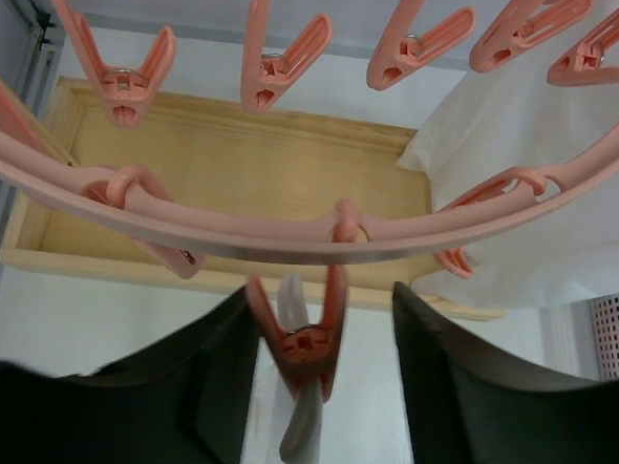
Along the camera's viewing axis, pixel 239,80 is 60.2 cm out.
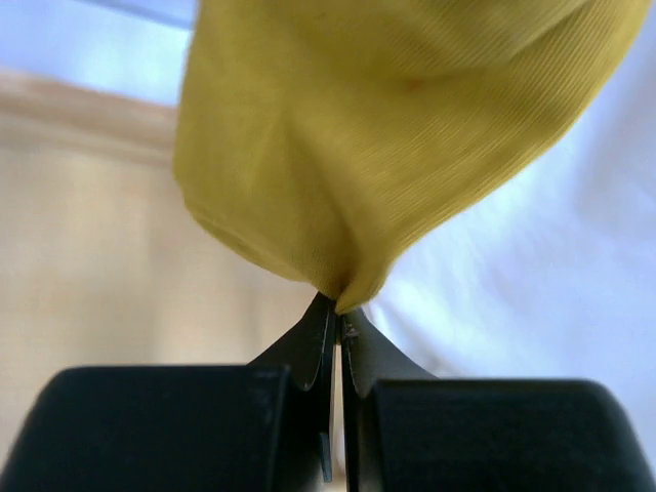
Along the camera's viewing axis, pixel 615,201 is 16.3 cm out.
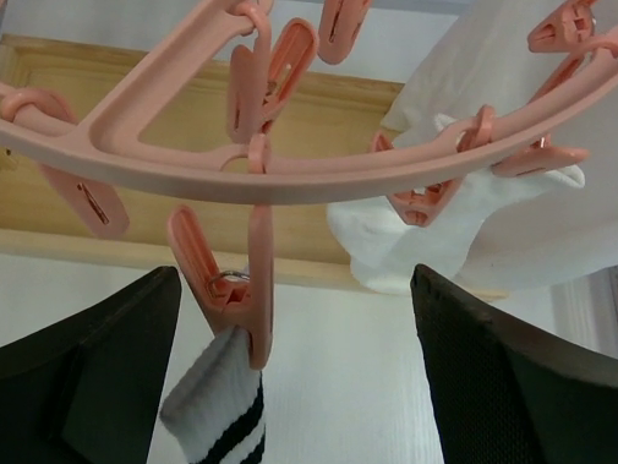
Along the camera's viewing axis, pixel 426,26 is 64.4 cm out.
